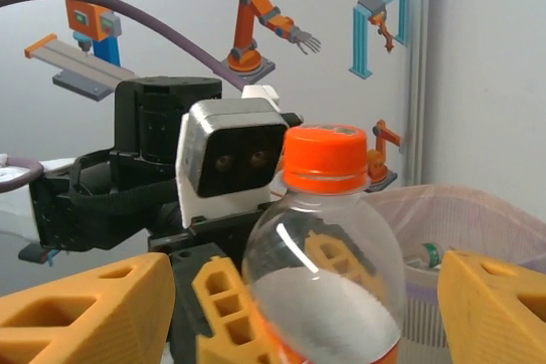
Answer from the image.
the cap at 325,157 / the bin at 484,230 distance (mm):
590
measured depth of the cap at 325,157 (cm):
13.0
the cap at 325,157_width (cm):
2.9
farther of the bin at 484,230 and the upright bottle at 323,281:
bin
